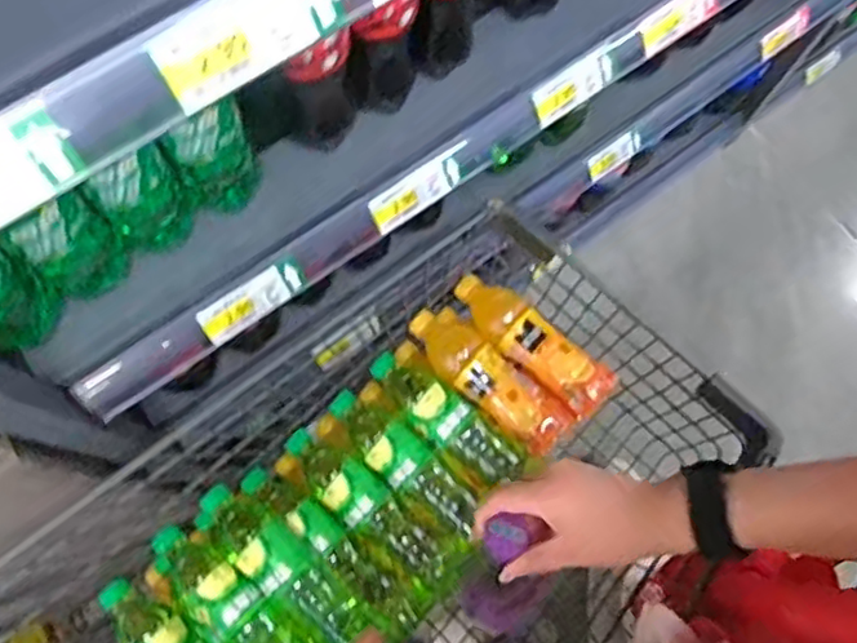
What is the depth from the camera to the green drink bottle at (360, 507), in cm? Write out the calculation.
Opposite edges: (293, 434), (450, 592)
Actual size across the view ≈ 24.3 cm
Size in the image = √((450 − 293)² + (592 − 434)²) = 223 px
Focal length ≈ 750 px
Depth = focal length × actual size ÷ size in the image = 750 × 24.3 ÷ 223 = 81.7 cm
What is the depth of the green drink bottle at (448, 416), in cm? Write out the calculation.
Opposite edges: (381, 355), (511, 479)
Actual size across the view ≈ 20.0 cm
Size in the image = √((511 − 381)² + (479 − 355)²) = 180 px
Depth = focal length × actual size ÷ size in the image = 750 × 20.0 ÷ 180 = 83.3 cm
